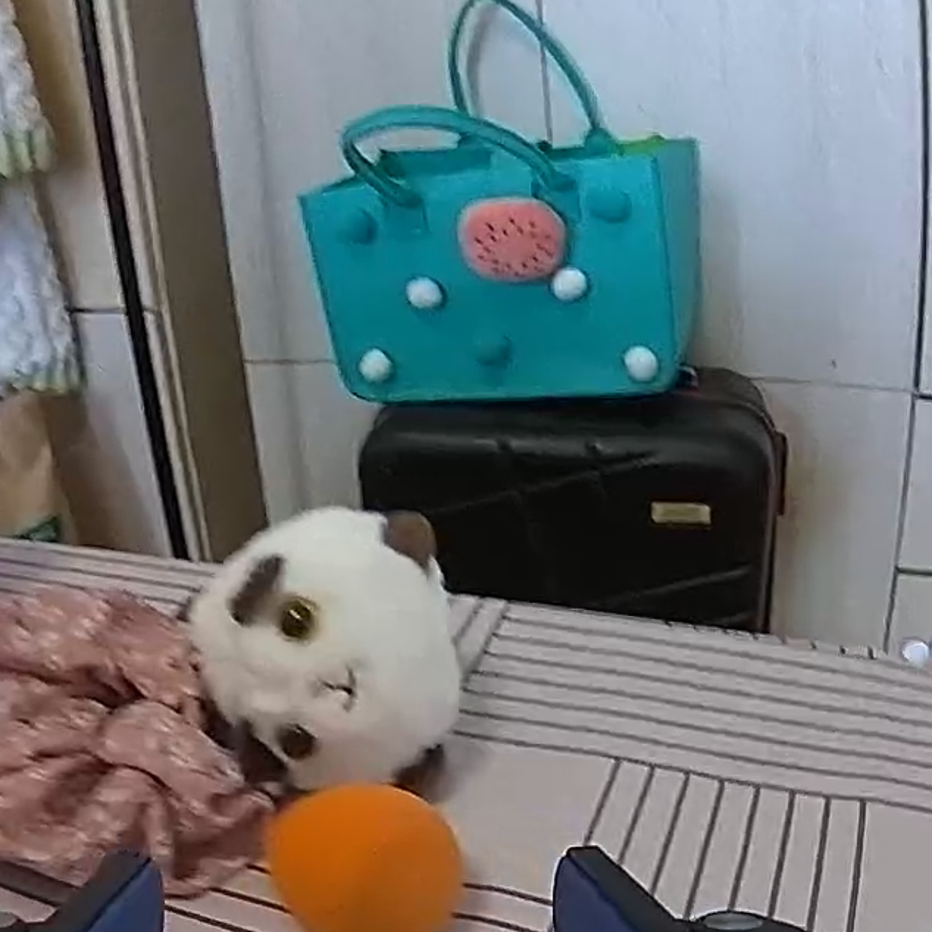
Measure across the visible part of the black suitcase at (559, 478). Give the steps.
Actual size ~ 35.7 cm
Opposite edges: (359, 456), (781, 504)
Size in the image = sqrt((781 - 359)**2 + (504 - 456)**2) = 425 px
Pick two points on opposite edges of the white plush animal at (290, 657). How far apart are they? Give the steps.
Actual size ~ 6.5 cm
Opposite edges: (202, 673), (448, 629)
Size in the image = sqrt((448 - 202)**2 + (673 - 629)**2) = 250 px
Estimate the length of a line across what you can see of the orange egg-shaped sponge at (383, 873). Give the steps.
Actual size ~ 4.6 cm
Opposite edges: (268, 873), (462, 873)
Size in the image = 462 - 268 = 194 px
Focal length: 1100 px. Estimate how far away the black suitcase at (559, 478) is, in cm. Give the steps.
Depth = focal length * actual size / size in the image = 1100 * 35.7 / 425 = 92.4 cm
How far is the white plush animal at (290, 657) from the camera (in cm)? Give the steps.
Depth = focal length * actual size / size in the image = 1100 * 6.5 / 250 = 28.6 cm
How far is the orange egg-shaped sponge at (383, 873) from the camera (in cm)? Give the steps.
Depth = focal length * actual size / size in the image = 1100 * 4.6 / 194 = 26.1 cm
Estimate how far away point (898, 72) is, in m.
0.790
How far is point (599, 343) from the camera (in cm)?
85.5
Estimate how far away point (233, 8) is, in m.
0.976
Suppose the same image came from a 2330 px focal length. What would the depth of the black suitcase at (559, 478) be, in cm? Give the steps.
Depth = focal length * actual size / size in the image = 2330 * 35.7 / 425 = 195.7 cm
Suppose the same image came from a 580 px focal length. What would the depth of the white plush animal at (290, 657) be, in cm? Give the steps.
Depth = focal length * actual size / size in the image = 580 * 6.5 / 250 = 15.1 cm
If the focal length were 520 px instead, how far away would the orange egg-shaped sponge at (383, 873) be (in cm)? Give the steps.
Depth = focal length * actual size / size in the image = 520 * 4.6 / 194 = 12.3 cm
